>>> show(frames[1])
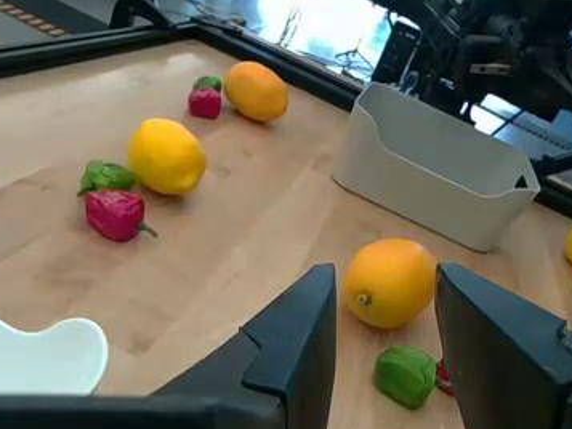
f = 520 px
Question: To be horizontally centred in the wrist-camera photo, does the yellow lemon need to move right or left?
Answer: Right.

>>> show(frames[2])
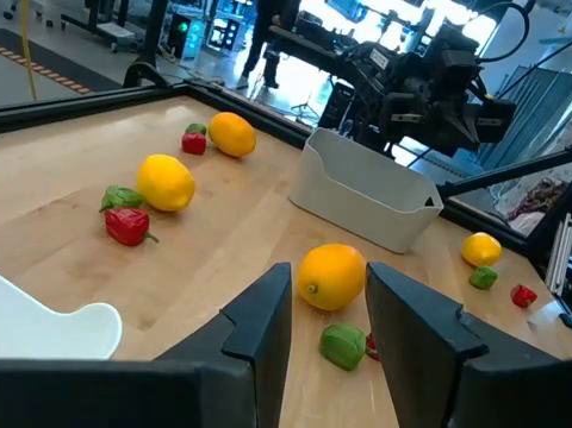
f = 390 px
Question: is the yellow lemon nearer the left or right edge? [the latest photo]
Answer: Right.

